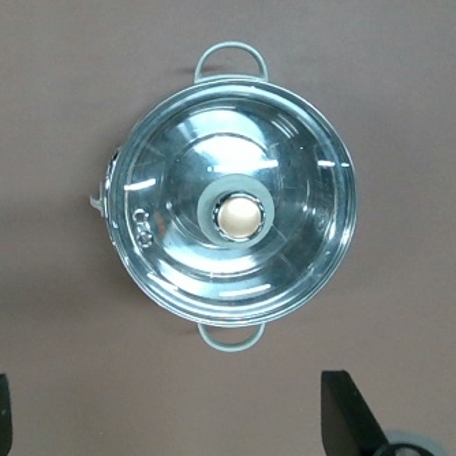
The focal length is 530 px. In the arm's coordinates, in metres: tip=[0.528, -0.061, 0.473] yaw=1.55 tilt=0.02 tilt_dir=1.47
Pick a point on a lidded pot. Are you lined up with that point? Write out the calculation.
Lidded pot: at (230, 213)
Going straight down, the gripper lands at: (178, 202)
Error right in the image: about 0.045 m
Error up in the image: about 0.003 m
Image right, in the arm's axes = (cos(yaw), sin(yaw)) = (cos(1.55), sin(1.55)) = (0.021, 1.000)
Image up, in the arm's axes = (-sin(yaw), cos(yaw)) = (-1.000, 0.021)
Move = error right * image right + error up * image up = 0.045 * (0.021, 1.000) + 0.003 * (-1.000, 0.021) = (-0.002, 0.045) m
Target = tip + move = (0.528, -0.061) + (-0.002, 0.045) = (0.526, -0.016) m
Distance to move = sqrt((-0.002)^2 + 0.045^2) = 0.045 m
Lined up (within 0.02 m)? 0.045 >= 0.02, so no
